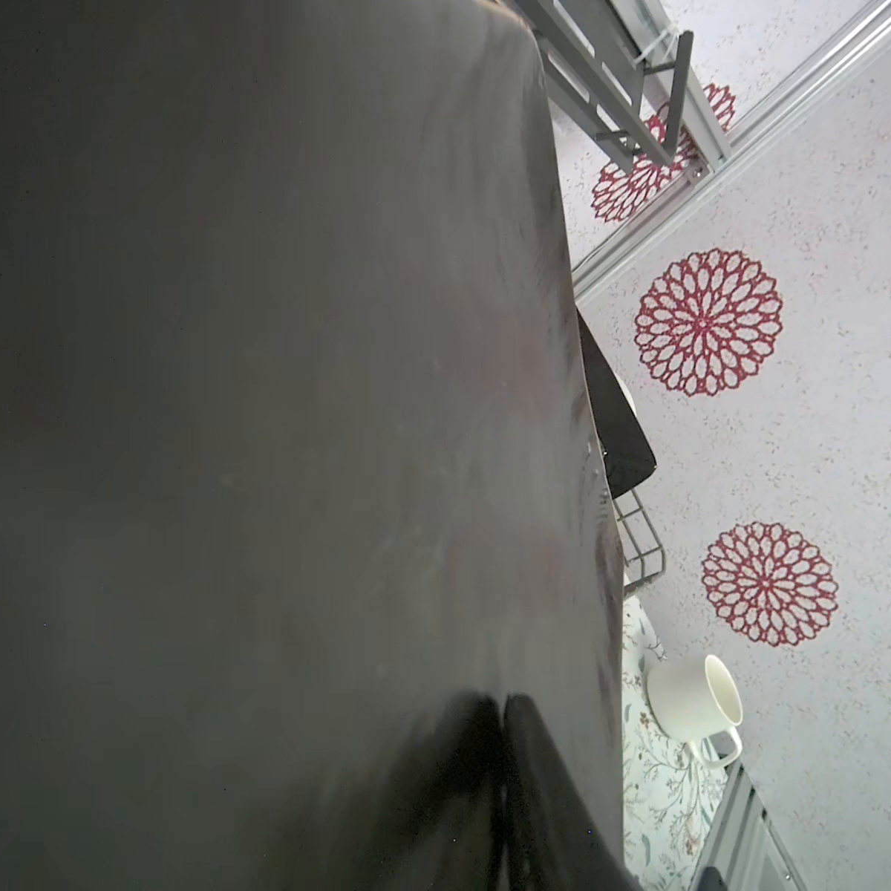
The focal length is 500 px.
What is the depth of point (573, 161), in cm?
63.4
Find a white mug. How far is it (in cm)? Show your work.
Pixel: (692, 698)
Endpoints: (656, 719), (741, 707)
Apparent size = sqrt((741 - 656)^2 + (719 - 707)^2) = 86 px
Actual size ≈ 11.3 cm
Depth = focal length * actual size / apparent size = 500 * 11.3 / 86 = 65.7 cm
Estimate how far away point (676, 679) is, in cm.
66.2
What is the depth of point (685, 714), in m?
0.65
